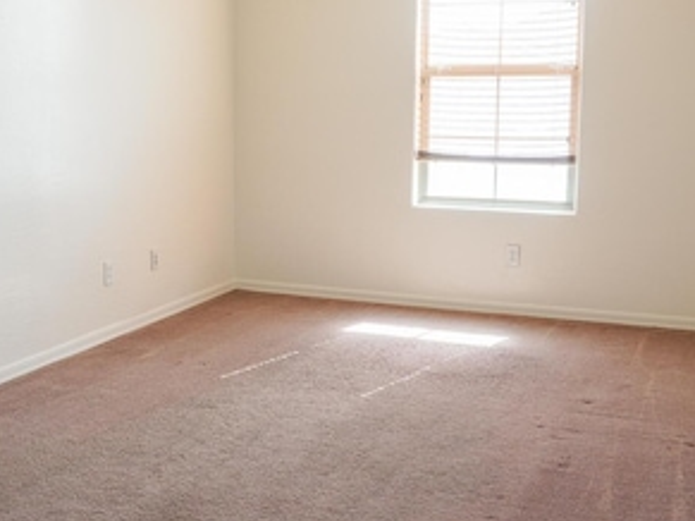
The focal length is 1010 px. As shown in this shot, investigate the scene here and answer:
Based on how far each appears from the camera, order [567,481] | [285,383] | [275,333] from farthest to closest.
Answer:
[275,333] → [285,383] → [567,481]

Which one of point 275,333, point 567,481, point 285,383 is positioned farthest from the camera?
point 275,333

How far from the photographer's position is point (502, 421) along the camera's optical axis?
13.3 ft

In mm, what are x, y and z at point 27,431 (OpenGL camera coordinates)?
(-1218, -652, -3754)

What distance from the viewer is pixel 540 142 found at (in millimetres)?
5932

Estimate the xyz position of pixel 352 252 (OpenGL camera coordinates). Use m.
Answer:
(0.02, 0.05, -6.32)

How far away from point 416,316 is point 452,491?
8.57ft

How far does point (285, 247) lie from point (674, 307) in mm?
2312

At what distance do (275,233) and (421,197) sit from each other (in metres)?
0.96

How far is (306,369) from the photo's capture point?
473 cm

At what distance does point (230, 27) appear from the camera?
631 cm

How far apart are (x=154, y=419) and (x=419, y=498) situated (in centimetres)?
121

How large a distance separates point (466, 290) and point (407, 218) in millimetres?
555

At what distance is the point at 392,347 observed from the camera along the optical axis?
5182 mm

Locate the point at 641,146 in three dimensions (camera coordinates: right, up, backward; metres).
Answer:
(1.59, 0.62, -5.68)

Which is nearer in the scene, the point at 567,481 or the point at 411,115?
the point at 567,481

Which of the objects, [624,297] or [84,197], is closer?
[84,197]

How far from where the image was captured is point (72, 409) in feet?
13.2

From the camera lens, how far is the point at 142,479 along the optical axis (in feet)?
11.0

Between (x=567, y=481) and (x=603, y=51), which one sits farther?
(x=603, y=51)

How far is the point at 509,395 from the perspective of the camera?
4.41m

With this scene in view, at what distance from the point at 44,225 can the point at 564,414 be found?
2438 mm

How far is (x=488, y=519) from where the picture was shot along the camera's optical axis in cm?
313
